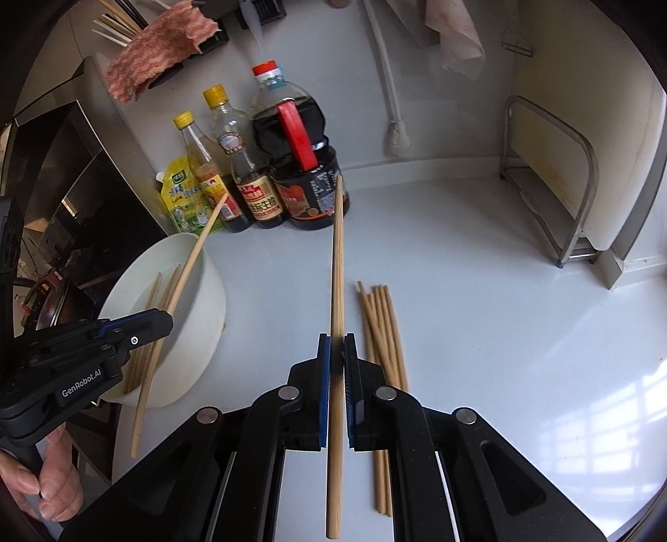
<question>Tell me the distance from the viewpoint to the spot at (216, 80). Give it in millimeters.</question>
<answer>281 millimeters</answer>
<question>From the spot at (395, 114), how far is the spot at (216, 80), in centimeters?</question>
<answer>29.3 centimeters</answer>
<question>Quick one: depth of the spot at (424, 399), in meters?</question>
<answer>0.211 meters</answer>
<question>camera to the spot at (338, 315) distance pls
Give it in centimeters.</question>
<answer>13.9 centimeters</answer>
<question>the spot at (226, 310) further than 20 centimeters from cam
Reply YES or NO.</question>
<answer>YES</answer>
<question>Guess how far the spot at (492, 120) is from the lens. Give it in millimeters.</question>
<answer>298 millimeters</answer>
